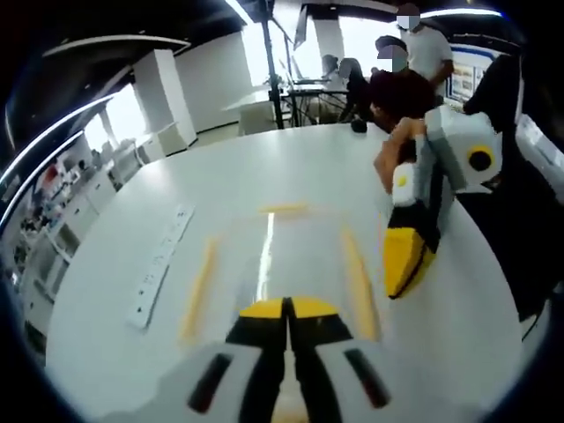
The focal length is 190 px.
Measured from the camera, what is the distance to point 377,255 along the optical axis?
225mm

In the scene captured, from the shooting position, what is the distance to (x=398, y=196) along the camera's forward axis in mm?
120

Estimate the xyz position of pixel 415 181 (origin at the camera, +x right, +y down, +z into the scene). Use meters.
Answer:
(0.094, -0.021, 0.109)

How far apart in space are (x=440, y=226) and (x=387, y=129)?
3.521ft

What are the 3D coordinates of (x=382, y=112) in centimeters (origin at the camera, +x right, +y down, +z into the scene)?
(59.6, -60.5, 91.4)

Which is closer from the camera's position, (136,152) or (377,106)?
(377,106)

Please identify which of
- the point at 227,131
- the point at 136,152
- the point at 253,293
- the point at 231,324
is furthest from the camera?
the point at 227,131

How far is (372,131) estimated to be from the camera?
0.575 meters

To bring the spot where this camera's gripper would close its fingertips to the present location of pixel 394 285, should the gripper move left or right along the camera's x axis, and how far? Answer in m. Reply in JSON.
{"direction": "right", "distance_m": 0.074}

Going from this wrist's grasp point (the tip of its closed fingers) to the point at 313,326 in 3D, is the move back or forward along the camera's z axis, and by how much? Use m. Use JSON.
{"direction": "back", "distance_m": 0.055}

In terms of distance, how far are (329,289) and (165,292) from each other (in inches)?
9.55

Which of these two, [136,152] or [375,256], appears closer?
[375,256]

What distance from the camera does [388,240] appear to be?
0.114 m

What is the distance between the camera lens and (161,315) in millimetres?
193

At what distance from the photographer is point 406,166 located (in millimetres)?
118

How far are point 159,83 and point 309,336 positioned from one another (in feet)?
15.289

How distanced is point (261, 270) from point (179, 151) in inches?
163.93

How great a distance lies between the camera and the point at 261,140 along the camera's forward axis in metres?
0.635

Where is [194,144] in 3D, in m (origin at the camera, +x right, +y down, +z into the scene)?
(-2.088, -1.530, 3.711)

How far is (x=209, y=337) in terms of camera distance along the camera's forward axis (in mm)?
171

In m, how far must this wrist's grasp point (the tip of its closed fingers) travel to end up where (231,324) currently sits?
0.121

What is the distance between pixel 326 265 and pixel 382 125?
1.075 m

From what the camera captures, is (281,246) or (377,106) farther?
(377,106)

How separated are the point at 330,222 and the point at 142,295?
0.342 meters

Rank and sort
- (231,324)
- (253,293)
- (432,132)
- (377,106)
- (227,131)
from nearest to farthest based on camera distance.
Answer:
1. (432,132)
2. (231,324)
3. (253,293)
4. (377,106)
5. (227,131)

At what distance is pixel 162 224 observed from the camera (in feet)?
1.169

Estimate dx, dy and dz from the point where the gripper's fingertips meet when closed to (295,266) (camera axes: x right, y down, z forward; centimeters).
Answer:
(1.6, 2.3, 11.3)
